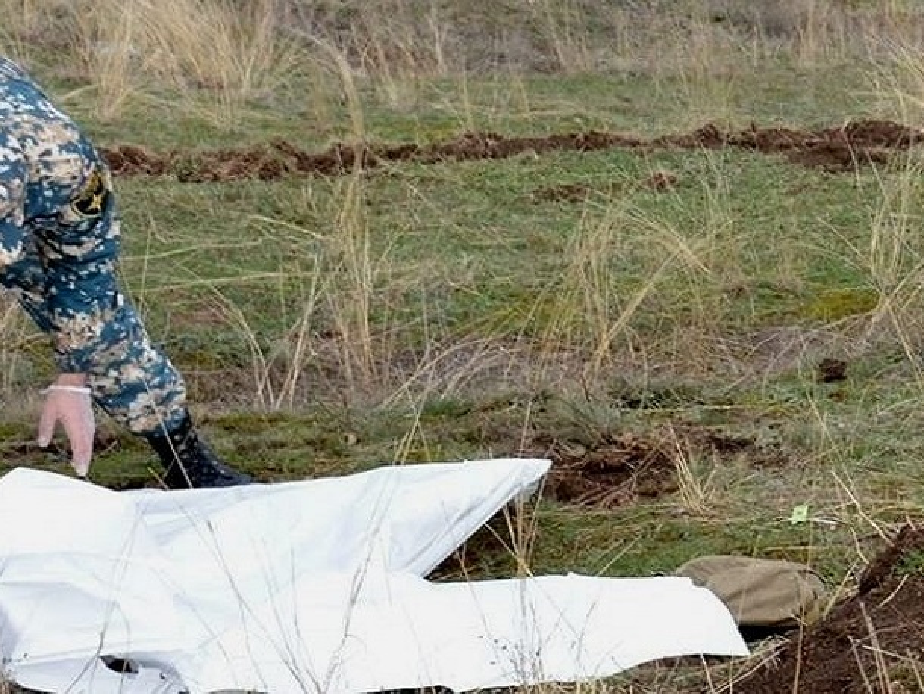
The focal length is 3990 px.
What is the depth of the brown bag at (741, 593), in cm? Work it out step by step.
Opposite edges: (676, 575), (818, 576)
Physical span: about 26.1 cm
Span in pixels = sqrt((818 - 676)^2 + (576 - 575)^2) = 142 px
Distance from the camera = focal length * physical span / span in pixels = 3990 * 26.1 / 142 = 733.4 cm
